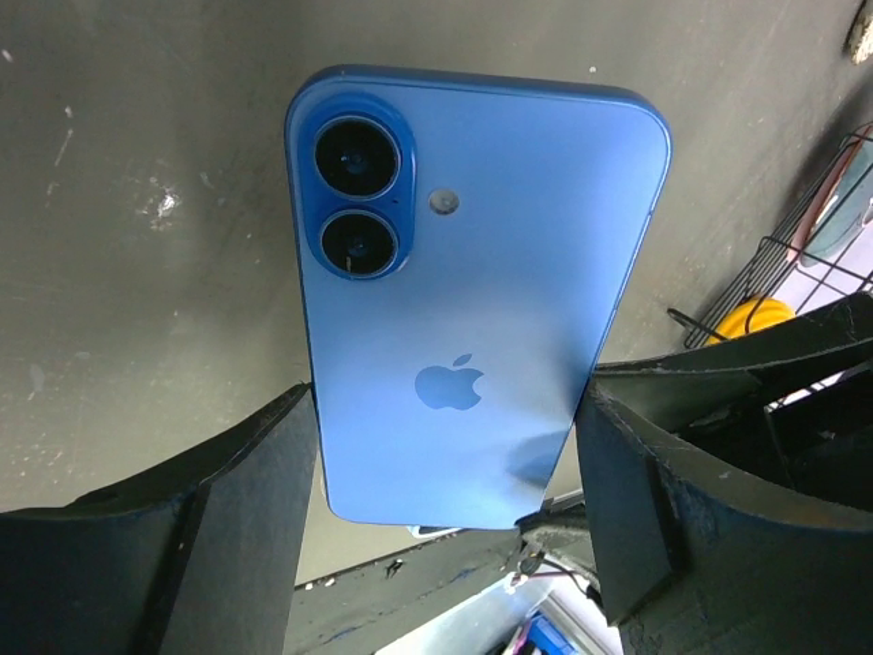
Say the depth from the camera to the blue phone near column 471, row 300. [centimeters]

11.7

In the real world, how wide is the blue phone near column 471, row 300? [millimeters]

69

